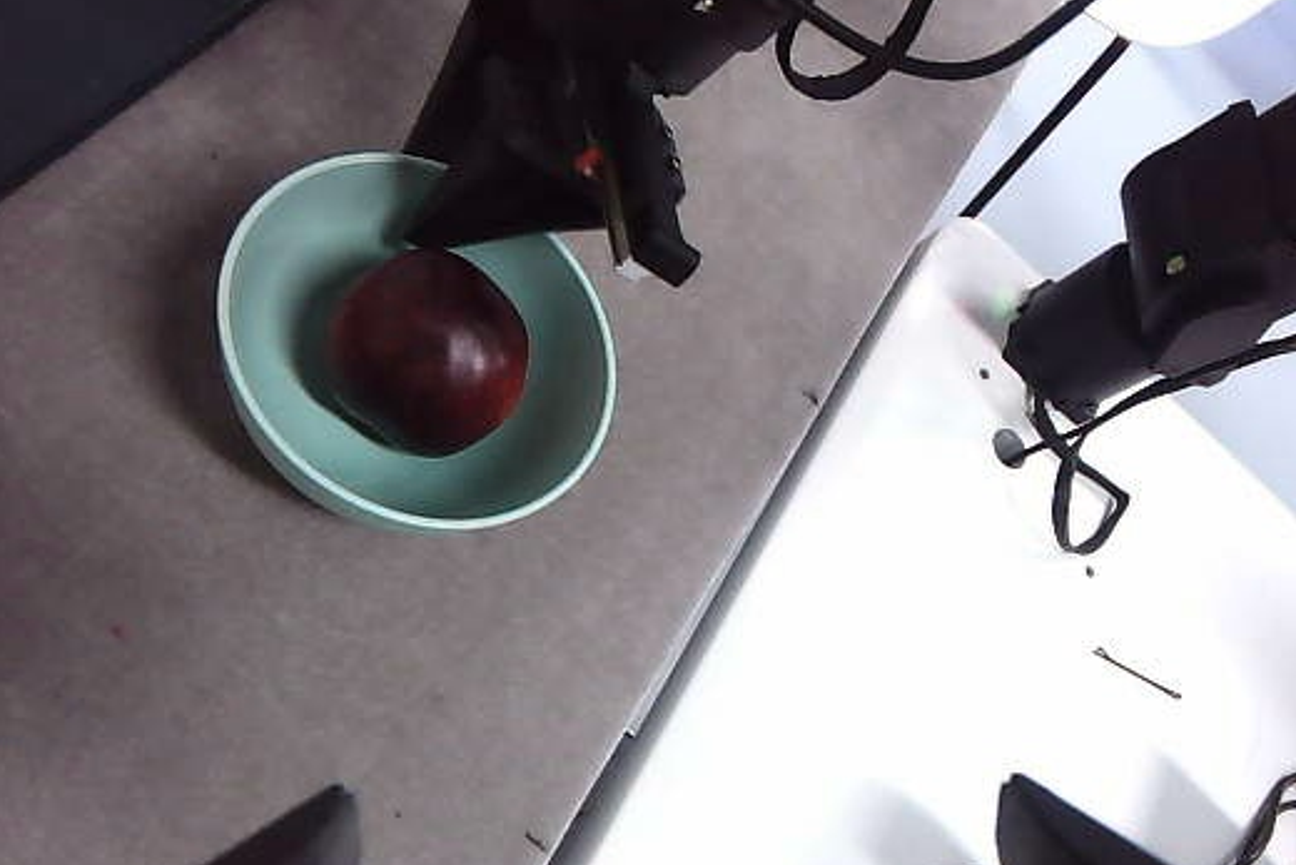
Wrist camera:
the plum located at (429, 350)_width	6 centimetres.
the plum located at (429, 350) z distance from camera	33 centimetres.
